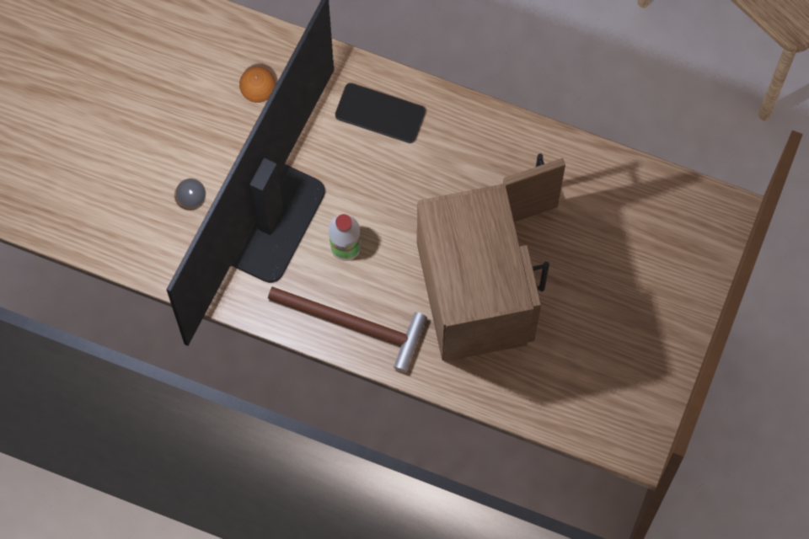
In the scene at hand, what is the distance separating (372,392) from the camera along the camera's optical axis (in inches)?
222.08

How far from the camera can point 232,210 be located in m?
4.504

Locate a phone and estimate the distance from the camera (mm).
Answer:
[380,113], 4866 mm

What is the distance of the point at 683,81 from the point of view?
19.165 ft

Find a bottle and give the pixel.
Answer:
(345, 237)

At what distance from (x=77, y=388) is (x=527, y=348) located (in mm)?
830

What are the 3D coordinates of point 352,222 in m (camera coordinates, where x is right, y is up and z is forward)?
(-0.094, 0.085, 4.679)

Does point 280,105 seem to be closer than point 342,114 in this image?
Yes

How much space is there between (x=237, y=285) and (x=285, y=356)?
0.898 meters

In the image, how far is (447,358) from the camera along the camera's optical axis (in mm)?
4719

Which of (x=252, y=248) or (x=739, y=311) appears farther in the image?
(x=739, y=311)

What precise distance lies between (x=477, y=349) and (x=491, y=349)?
1.36 inches

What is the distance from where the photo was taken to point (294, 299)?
4.747 m

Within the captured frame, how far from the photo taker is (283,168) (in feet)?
15.861

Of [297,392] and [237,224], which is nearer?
[237,224]

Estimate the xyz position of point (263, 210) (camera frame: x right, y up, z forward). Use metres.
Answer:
(-0.254, 0.106, 4.661)

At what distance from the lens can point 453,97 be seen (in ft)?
16.023

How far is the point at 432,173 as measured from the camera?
4842mm

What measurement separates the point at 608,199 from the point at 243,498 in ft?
2.969
